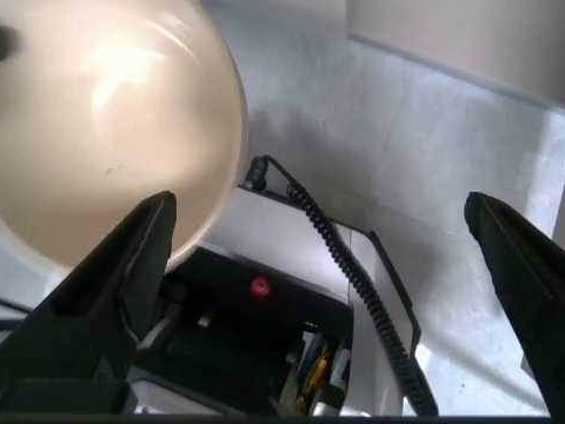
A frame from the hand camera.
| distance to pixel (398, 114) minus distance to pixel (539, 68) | 6.8 in |
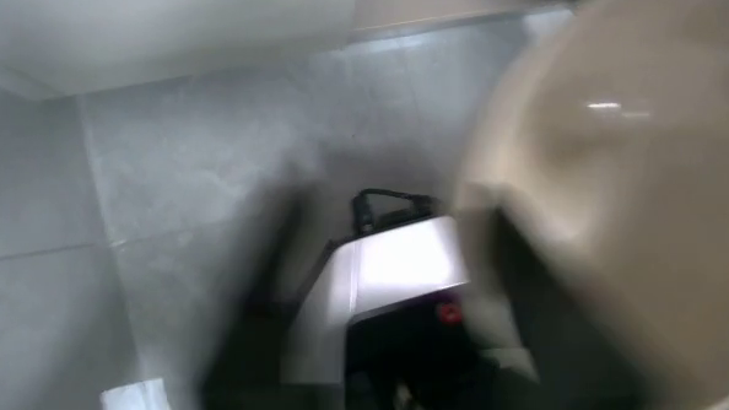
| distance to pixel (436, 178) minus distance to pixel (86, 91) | 7.6 in |
